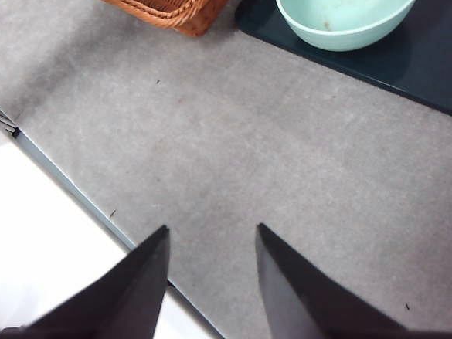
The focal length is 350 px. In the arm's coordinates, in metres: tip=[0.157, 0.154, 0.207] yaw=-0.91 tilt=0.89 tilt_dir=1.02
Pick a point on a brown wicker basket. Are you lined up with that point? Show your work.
Brown wicker basket: at (192, 6)
Going straight down, the gripper lands at: (302, 283)
Gap right in the picture ≈ -0.069 m
Gap up in the picture ≈ 0.250 m
Picture right, in the arm's axes = (cos(yaw), sin(yaw)) = (cos(-0.91), sin(-0.91)) = (0.614, -0.790)
Picture up, in the arm's axes = (-sin(yaw), cos(yaw)) = (0.790, 0.614)
Move = gap right × picture right + gap up × picture up = -0.069 × (0.614, -0.790) + 0.250 × (0.790, 0.614) = (0.155, 0.208) m
Target = tip + move = (0.157, 0.154) + (0.155, 0.208) = (0.312, 0.362) m
Length of the move = √(0.155² + 0.208²) = 0.259 m
Lined up (within 0.02 m)? 0.259 ≥ 0.02, so no
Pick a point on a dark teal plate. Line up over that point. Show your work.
Dark teal plate: at (409, 62)
Going straight down, the gripper lands at: (302, 283)
Gap right in the picture ≈ 0.111 m
Gap up in the picture ≈ 0.179 m
Picture right, in the arm's axes = (cos(yaw), sin(yaw)) = (cos(-0.91), sin(-0.91)) = (0.614, -0.790)
Picture up, in the arm's axes = (-sin(yaw), cos(yaw)) = (0.790, 0.614)
Move = gap right × picture right + gap up × picture up = 0.111 × (0.614, -0.790) + 0.179 × (0.790, 0.614) = (0.210, 0.022) m
Target = tip + move = (0.157, 0.154) + (0.210, 0.022) = (0.367, 0.176) m
Length of the move = √(0.210² + 0.022²) = 0.211 m
Lined up before the move (within 0.02 m)? 0.211 ≥ 0.02, so no
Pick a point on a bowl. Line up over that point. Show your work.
Bowl: at (338, 8)
Going straight down, the gripper lands at: (302, 283)
Gap right in the picture ≈ 0.062 m
Gap up in the picture ≈ 0.254 m
Picture right, in the arm's axes = (cos(yaw), sin(yaw)) = (cos(-0.91), sin(-0.91)) = (0.614, -0.790)
Picture up, in the arm's axes = (-sin(yaw), cos(yaw)) = (0.790, 0.614)
Move = gap right × picture right + gap up × picture up = 0.062 × (0.614, -0.790) + 0.254 × (0.790, 0.614) = (0.239, 0.107) m
Target = tip + move = (0.157, 0.154) + (0.239, 0.107) = (0.396, 0.261) m
Length of the move = √(0.239² + 0.107²) = 0.262 m
Lined up before the move (within 0.02 m)? 0.262 ≥ 0.02, so no
